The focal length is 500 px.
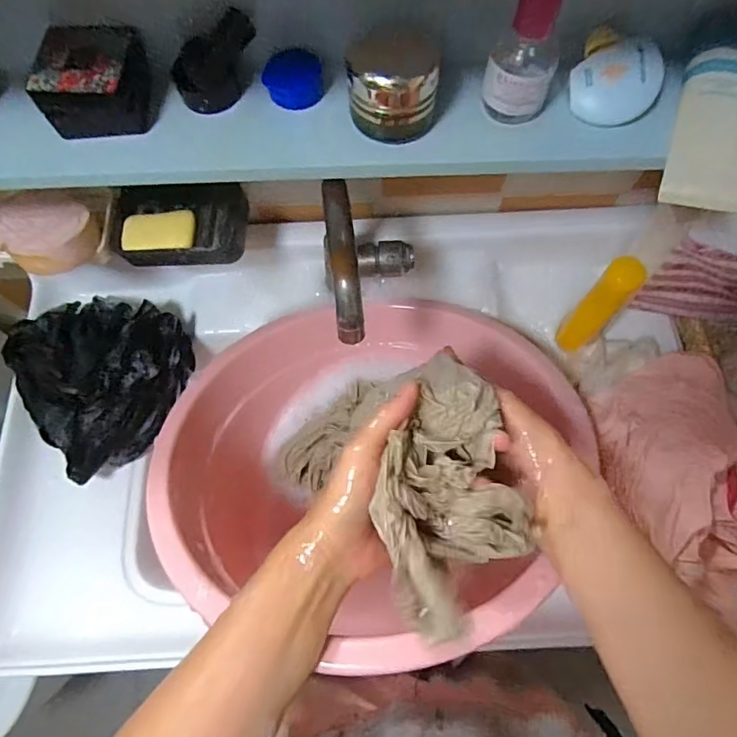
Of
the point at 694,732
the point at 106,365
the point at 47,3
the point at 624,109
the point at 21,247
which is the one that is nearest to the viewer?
the point at 694,732

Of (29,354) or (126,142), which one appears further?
(29,354)

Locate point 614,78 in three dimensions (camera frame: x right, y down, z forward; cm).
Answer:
(18.7, -22.0, 38.0)

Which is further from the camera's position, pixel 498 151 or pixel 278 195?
pixel 278 195

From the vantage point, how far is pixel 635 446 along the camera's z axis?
485 mm

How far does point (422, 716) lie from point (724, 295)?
51.3 centimetres

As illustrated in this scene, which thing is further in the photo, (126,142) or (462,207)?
(462,207)

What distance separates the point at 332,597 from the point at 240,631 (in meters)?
0.062

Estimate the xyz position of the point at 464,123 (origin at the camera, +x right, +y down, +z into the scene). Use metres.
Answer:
(0.079, -0.201, 0.412)

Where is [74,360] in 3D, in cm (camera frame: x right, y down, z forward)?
(-32.2, -0.8, 54.8)

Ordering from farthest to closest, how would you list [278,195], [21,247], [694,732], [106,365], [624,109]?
[278,195]
[106,365]
[21,247]
[624,109]
[694,732]

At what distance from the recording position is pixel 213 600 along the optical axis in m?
0.386

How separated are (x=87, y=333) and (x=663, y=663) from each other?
1.945 ft

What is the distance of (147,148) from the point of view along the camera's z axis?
16.43 inches

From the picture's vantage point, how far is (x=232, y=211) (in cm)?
55.8

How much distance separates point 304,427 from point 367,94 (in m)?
0.390

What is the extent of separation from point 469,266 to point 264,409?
31.5cm

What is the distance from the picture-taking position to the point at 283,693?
12.45 inches

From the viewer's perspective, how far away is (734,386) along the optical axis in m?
0.533

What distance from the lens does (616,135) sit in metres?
0.413

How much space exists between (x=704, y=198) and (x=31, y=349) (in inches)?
25.79

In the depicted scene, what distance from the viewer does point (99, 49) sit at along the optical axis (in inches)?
14.75

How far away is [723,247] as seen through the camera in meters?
0.475
